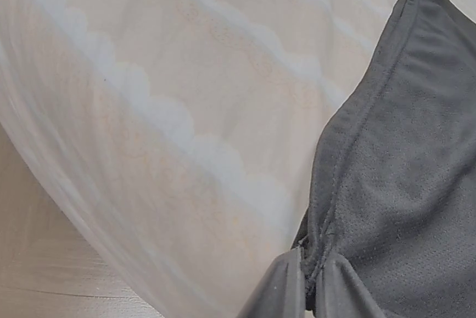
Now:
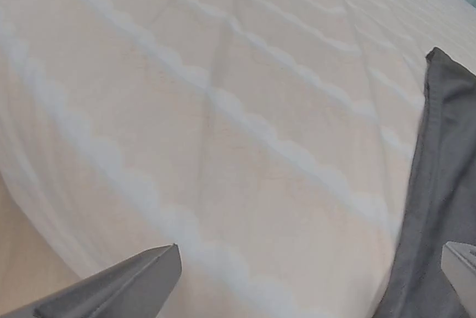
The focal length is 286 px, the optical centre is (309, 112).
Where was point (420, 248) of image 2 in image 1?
[357, 110]
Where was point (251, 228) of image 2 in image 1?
[163, 54]
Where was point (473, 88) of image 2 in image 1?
[451, 14]
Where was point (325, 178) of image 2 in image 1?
[255, 33]
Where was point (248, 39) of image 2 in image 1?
out of view
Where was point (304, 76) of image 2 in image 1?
out of view
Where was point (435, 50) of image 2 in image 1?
out of view
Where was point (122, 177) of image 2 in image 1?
[61, 14]
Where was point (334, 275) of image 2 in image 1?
[241, 109]
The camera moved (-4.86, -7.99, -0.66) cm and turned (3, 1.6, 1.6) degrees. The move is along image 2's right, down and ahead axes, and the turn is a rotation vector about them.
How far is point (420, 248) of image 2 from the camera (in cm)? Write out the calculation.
In image 1: (357, 110)
Lens distortion: too large to triangulate
Estimated depth ≈ 16.5 cm
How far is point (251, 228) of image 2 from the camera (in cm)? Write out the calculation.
In image 1: (163, 54)
Lens distortion: too large to triangulate
Estimated depth ≈ 14.0 cm
